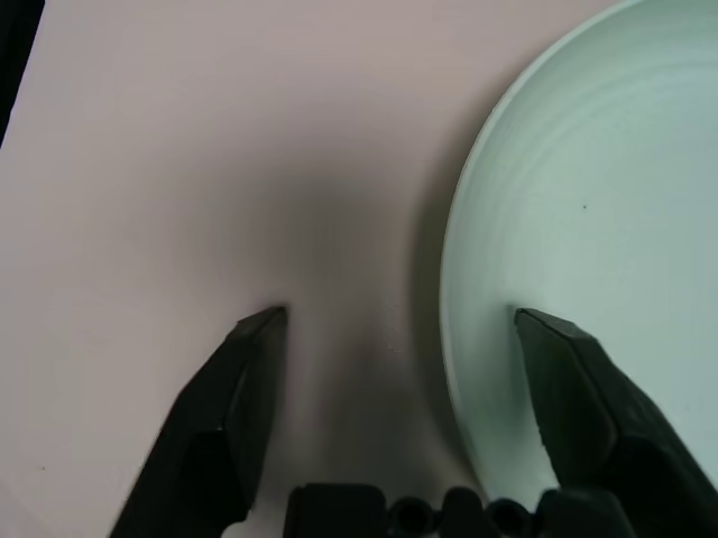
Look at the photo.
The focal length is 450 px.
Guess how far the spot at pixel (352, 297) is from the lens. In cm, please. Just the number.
13.3
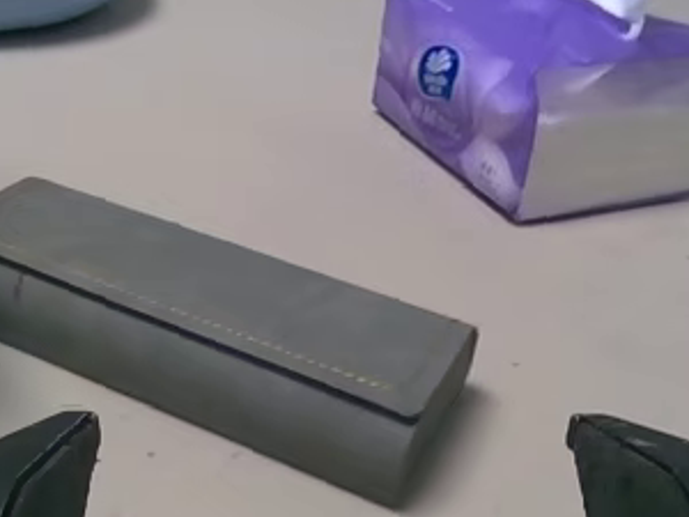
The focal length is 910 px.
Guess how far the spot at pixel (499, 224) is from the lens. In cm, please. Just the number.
36.3
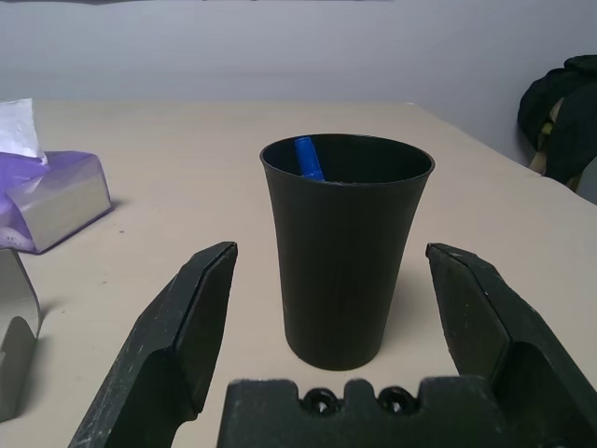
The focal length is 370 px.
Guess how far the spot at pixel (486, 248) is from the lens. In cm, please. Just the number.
32.2
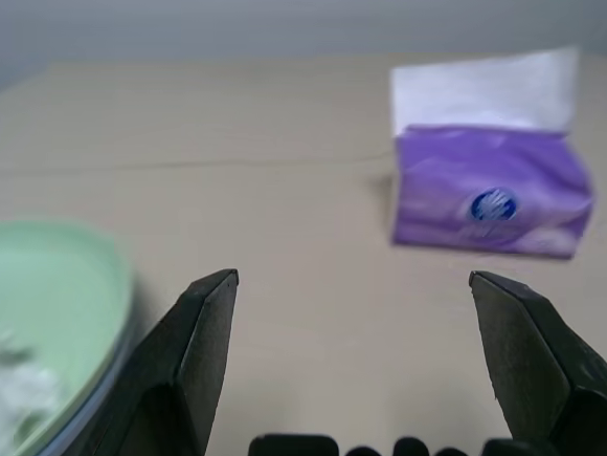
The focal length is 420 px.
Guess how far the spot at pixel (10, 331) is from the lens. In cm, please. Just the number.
20.0
